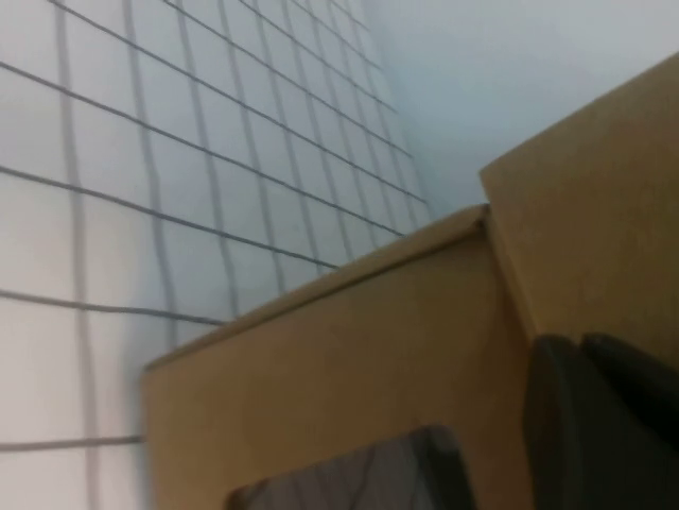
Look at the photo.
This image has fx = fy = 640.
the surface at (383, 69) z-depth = 64.8 centimetres
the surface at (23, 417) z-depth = 19.9 centimetres
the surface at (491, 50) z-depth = 59.5 centimetres
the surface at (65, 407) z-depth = 21.1 centimetres
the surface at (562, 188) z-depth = 14.4 centimetres
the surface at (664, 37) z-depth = 51.9 centimetres
